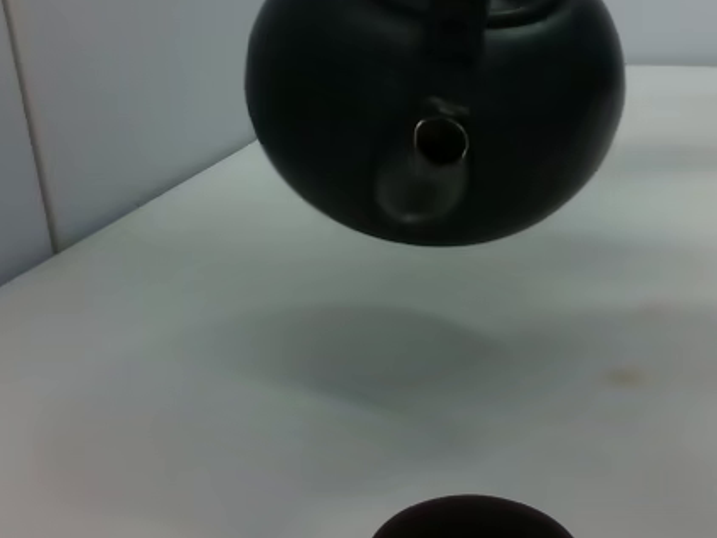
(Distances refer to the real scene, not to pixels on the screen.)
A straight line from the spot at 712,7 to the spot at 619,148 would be 19.4 centimetres long.
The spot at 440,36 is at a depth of 27.8 centimetres.
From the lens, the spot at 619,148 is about 60.4 centimetres away.
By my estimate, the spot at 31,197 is 50.8 centimetres from the camera.
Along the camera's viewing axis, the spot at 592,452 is 33.6 centimetres out.
